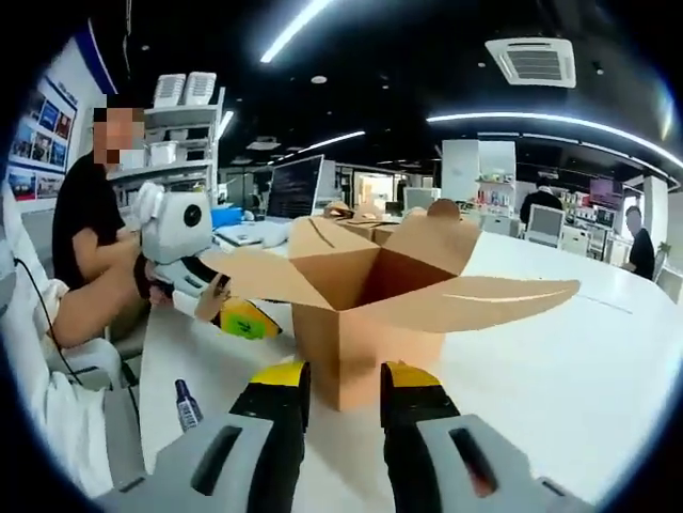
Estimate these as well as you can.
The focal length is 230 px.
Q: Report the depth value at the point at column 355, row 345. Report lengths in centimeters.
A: 11.6 cm
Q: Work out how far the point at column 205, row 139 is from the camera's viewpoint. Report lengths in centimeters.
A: 250.5 cm
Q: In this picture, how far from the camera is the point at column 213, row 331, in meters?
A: 0.203 m
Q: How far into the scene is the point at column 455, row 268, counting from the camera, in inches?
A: 6.0 in
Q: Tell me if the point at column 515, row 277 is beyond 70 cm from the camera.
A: Nope
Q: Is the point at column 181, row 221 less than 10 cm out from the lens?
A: Nope
